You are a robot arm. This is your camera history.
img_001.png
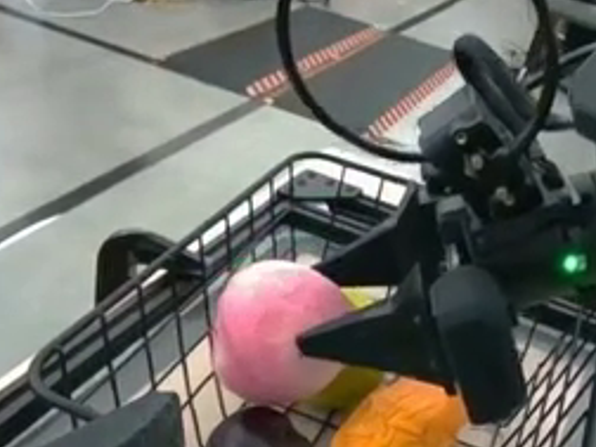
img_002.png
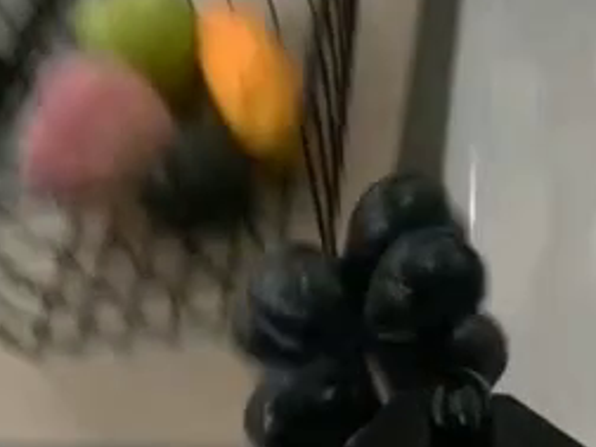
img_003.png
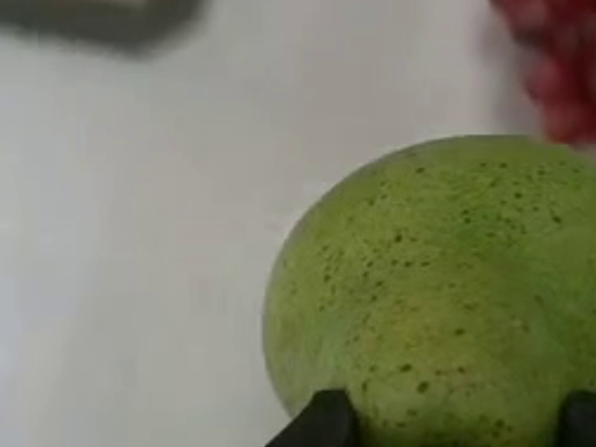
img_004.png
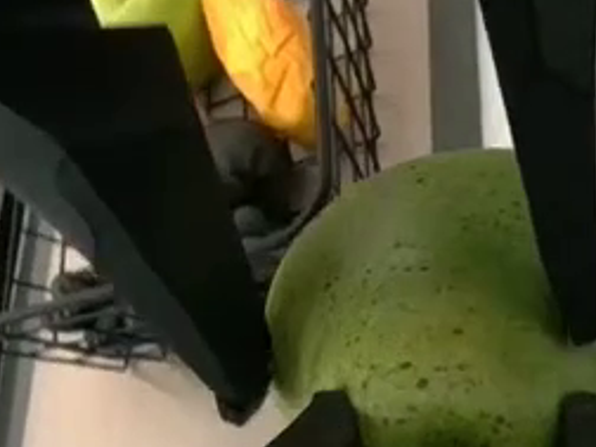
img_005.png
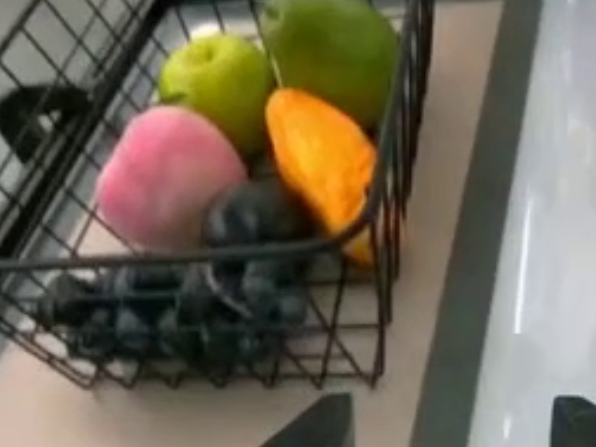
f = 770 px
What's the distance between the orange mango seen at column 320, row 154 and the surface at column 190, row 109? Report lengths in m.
0.08 m
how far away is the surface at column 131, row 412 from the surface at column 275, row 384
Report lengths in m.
0.08 m
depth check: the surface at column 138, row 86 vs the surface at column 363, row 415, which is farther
the surface at column 138, row 86
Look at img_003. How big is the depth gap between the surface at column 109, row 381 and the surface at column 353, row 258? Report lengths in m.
0.17 m
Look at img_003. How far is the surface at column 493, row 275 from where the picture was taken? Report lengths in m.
0.11 m
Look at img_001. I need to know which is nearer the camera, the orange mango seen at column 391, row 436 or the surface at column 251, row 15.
the orange mango seen at column 391, row 436
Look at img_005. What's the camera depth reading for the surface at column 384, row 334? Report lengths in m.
0.36 m
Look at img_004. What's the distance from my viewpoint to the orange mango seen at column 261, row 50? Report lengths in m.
0.38 m
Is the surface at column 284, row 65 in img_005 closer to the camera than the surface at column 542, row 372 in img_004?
no
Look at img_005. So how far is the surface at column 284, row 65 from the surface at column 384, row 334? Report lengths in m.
0.16 m
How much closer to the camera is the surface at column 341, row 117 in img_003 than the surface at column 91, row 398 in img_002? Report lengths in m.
0.05 m
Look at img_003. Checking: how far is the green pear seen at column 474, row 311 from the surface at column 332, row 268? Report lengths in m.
0.03 m
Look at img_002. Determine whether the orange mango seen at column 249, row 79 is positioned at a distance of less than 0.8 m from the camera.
yes
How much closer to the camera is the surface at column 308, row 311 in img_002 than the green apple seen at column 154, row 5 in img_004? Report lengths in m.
0.30 m
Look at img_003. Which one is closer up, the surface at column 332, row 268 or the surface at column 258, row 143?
the surface at column 332, row 268
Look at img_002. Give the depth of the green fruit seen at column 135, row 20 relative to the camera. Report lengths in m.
0.44 m
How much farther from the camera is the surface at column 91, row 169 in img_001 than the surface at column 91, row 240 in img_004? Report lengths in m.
2.27 m
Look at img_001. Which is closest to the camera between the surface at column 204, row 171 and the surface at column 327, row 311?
the surface at column 327, row 311
